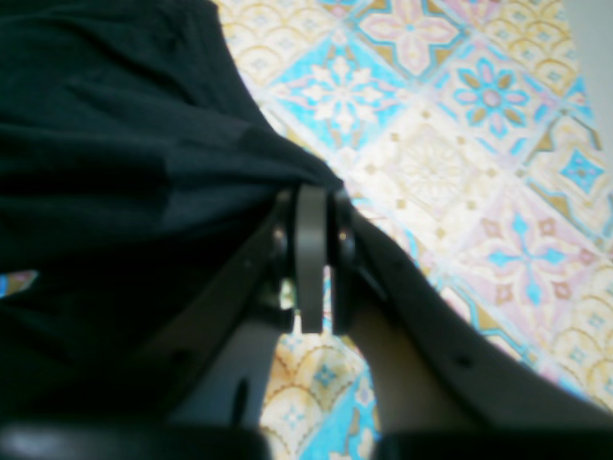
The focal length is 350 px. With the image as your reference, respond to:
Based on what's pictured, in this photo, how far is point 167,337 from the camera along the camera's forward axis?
0.206 feet

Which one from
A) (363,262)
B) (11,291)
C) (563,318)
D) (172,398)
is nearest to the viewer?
(172,398)

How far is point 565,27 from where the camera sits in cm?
30.5

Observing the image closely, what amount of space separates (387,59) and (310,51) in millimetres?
62

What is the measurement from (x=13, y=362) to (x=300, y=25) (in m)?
0.287

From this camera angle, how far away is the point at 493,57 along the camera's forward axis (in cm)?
28.8

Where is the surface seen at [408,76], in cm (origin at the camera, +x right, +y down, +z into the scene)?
(8.1, -12.2, 27.5)

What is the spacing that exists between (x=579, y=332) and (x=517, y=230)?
78mm

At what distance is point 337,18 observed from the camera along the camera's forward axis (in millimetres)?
285

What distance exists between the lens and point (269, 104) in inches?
10.14

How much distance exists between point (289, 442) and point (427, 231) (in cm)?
15.7

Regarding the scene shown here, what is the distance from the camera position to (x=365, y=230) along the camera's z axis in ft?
0.312

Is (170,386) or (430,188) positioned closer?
(170,386)

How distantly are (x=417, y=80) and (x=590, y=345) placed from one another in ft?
0.745

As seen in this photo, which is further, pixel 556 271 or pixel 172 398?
pixel 556 271

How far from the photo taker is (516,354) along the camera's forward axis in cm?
22.0

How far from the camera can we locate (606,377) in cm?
22.0

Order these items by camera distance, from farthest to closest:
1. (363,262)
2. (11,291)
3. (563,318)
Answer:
(563,318) > (11,291) > (363,262)

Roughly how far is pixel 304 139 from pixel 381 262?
18.6 cm

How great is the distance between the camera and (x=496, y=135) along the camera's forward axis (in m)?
0.266

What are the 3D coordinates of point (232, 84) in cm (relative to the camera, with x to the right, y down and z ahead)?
(-4.7, -9.4, 22.8)

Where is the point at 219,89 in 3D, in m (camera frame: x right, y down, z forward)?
(-0.055, -0.089, 0.225)

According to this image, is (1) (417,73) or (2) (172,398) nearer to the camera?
(2) (172,398)
